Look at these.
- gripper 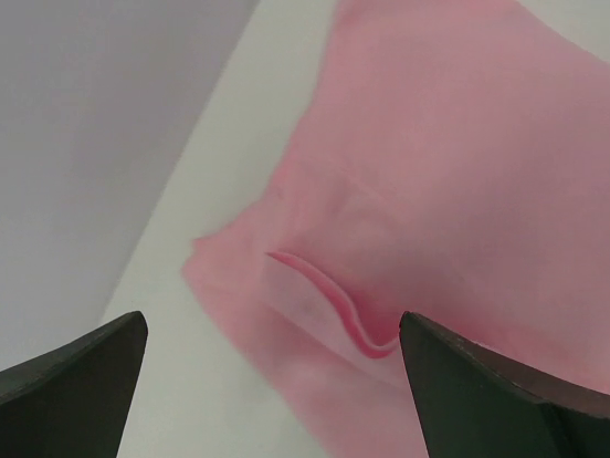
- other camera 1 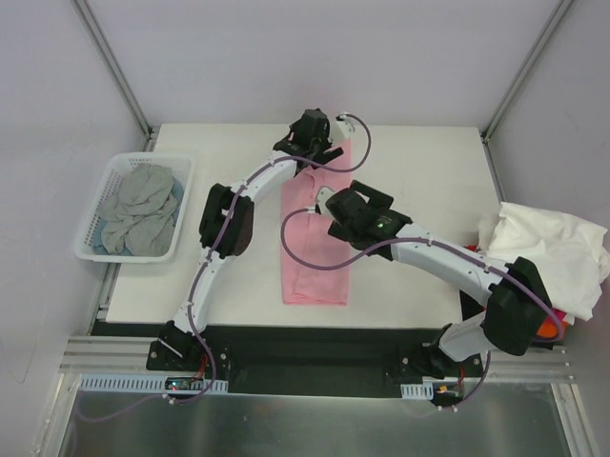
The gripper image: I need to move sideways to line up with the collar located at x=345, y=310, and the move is 0.04 m to the right.
